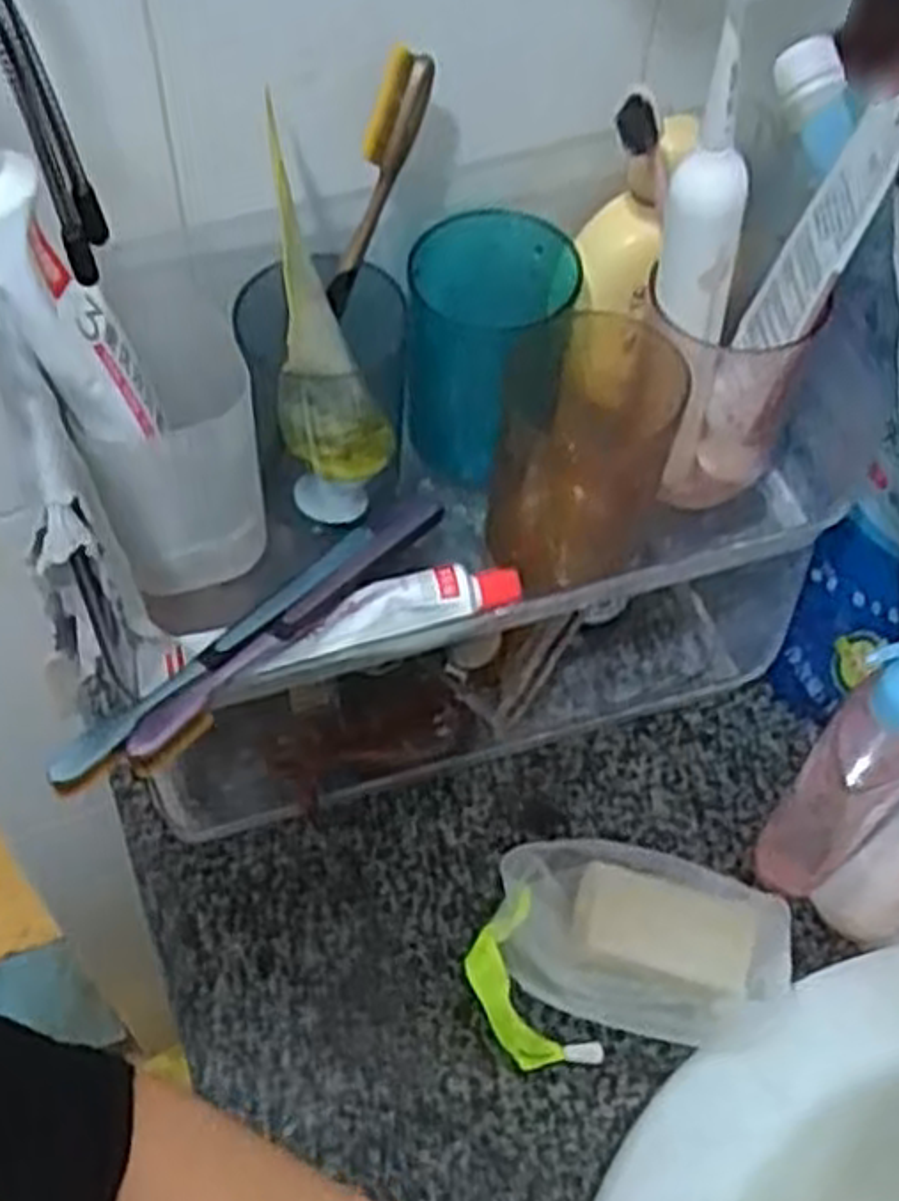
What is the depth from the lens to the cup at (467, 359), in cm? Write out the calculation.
Edges: (546, 219), (426, 471)
Actual span parallel to the image plane: about 12.1 cm
Apparent span = sqrt((546 - 426)^2 + (471 - 219)^2) = 279 px
Focal length: about 1220 px
Depth = focal length * actual span / apparent span = 1220 * 12.1 / 279 = 52.9 cm
